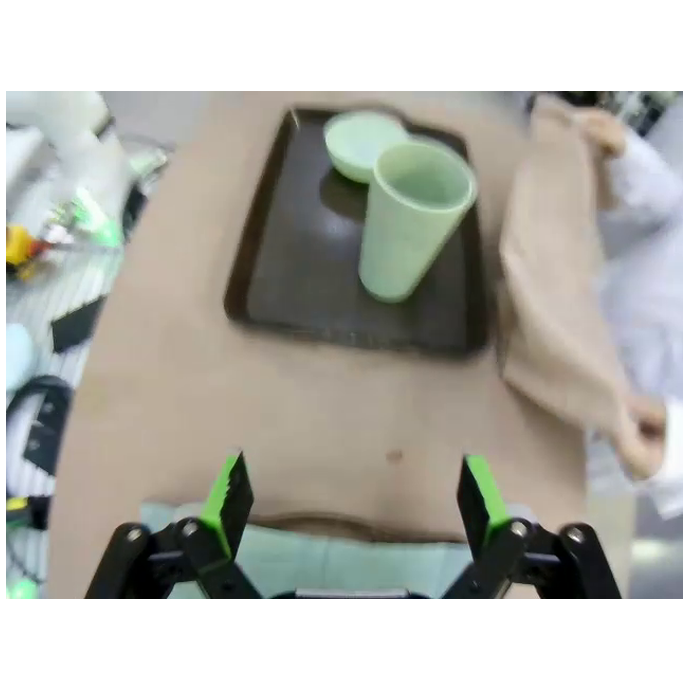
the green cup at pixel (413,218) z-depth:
28.6 cm
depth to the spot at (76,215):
53.5 cm
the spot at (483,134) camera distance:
57.6 cm
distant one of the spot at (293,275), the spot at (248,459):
the spot at (293,275)
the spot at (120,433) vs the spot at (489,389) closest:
the spot at (120,433)
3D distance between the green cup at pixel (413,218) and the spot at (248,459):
26.2 cm
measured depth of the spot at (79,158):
44.6 cm
